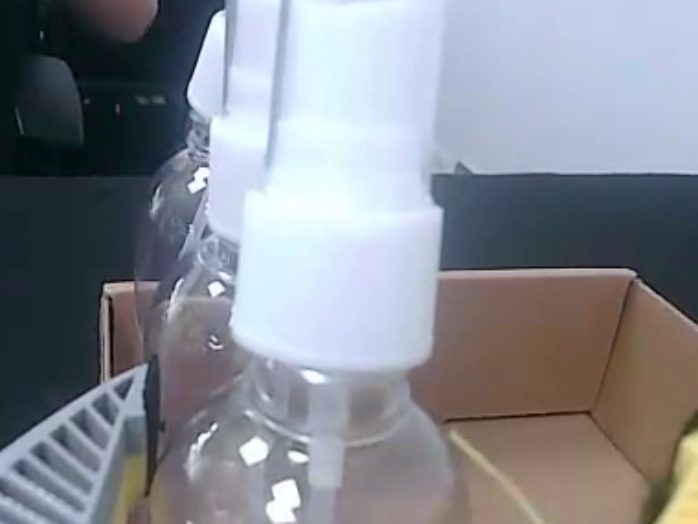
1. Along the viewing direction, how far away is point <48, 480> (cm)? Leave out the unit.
9.5
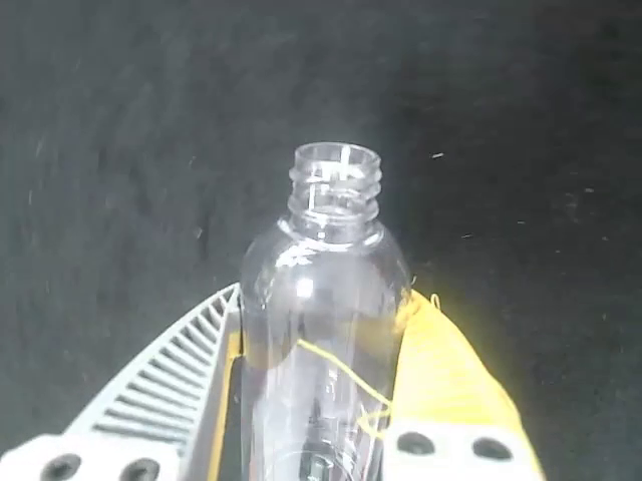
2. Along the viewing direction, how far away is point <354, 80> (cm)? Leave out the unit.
13.2
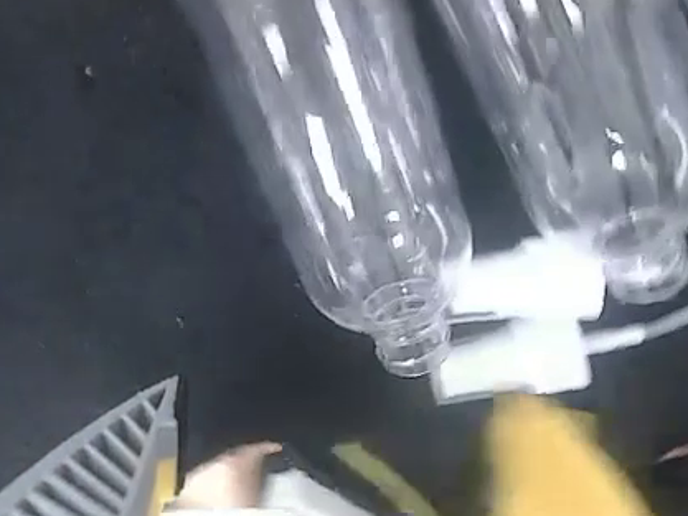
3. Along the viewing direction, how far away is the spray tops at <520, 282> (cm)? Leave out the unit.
20.2
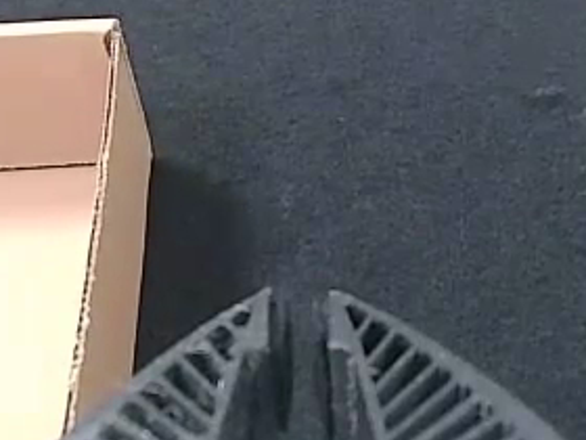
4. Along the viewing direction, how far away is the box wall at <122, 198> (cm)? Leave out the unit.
22.5
